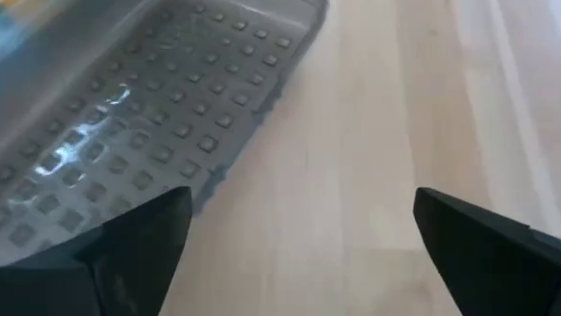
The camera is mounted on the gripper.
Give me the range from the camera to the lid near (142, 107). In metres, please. I'd say 0.186 meters.
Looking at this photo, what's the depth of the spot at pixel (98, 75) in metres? Maybe 0.193 meters.
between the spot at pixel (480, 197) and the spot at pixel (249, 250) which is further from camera the spot at pixel (480, 197)
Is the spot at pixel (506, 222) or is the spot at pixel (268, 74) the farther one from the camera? The spot at pixel (268, 74), it's more distant.
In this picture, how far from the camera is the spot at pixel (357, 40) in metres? 0.232 meters from the camera.
